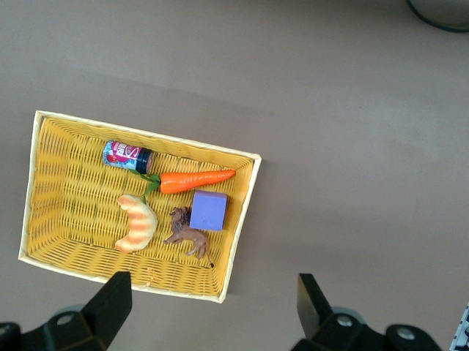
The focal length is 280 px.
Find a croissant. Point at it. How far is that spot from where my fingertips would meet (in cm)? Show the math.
Where the fingertips would meet: at (217, 279), depth ≈ 16.4 cm
Croissant: at (142, 217), depth ≈ 52.9 cm
Ahead = object depth − fingertip depth = 52.9 − 16.4 = 36.5 cm
Right of the fingertips ≈ -16.4 cm
Down from the fingertips ≈ 1.7 cm
Distance = √(ahead² + right² + down²) = √(36.5² + (-16.4)² + 1.7²) = 40.1 cm
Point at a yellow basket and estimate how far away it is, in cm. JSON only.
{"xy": [74, 223], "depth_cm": 56.6}
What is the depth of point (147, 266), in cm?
55.9
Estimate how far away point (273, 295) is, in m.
0.60
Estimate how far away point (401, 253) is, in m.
0.59
